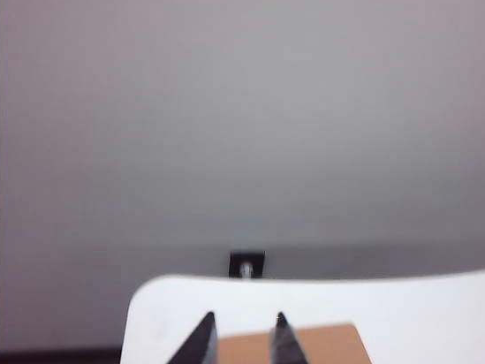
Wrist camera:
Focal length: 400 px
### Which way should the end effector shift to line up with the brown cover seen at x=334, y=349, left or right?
Going by the photo, right.

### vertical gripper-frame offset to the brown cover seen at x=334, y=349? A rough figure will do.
Go 14 inches down.

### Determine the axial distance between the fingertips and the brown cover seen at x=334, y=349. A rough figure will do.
Approx. 10 inches.

